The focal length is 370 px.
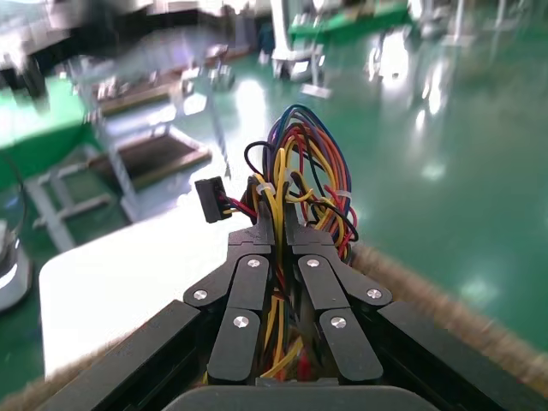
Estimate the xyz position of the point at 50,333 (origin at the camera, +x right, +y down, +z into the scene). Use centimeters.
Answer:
(-44.2, 25.4, 70.7)

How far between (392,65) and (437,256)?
3086mm

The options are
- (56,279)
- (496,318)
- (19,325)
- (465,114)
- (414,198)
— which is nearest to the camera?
(56,279)

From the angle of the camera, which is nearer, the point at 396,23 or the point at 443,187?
the point at 443,187

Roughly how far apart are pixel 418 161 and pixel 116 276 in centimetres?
201.6

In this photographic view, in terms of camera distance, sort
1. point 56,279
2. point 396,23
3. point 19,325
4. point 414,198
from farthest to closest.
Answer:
point 396,23 > point 414,198 > point 19,325 > point 56,279

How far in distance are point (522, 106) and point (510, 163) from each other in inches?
36.90

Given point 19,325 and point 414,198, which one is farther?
point 414,198

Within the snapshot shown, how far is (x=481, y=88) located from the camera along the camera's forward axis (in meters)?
3.23

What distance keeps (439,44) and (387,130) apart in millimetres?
2628

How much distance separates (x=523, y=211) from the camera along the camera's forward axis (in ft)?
5.97

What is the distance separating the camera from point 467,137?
2.53 metres

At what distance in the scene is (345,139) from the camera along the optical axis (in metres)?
2.78

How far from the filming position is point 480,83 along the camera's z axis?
333.7 cm

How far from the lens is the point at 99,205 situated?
2451mm

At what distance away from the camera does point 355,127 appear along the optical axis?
2.92 metres

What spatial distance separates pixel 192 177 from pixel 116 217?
31.80 inches

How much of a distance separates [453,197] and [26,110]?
2.04m

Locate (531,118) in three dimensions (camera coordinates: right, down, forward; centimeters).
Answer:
(175.4, -59.3, 264.9)

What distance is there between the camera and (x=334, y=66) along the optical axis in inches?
175.22

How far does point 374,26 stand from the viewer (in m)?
3.46

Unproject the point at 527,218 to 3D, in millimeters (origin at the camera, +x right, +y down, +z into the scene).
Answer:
(1165, 62, 1779)
